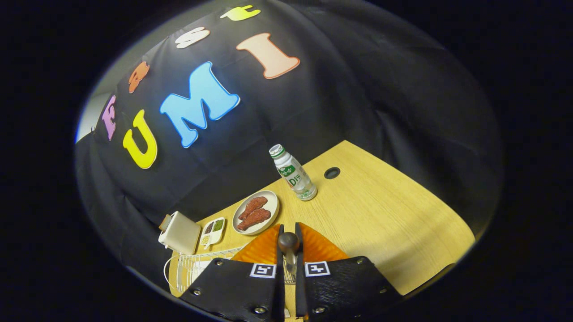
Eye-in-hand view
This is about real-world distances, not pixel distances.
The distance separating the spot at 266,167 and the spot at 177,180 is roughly 19.0 inches.
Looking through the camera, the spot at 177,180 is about 23.1 inches away.
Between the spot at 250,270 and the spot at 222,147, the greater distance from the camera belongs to the spot at 222,147.
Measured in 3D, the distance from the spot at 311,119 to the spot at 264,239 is 22.4 inches.
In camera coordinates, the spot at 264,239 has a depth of 4.1 inches.
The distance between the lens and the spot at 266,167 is 25.0 inches.
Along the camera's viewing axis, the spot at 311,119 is 22.8 inches out.
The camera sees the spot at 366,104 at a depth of 22.3 inches.
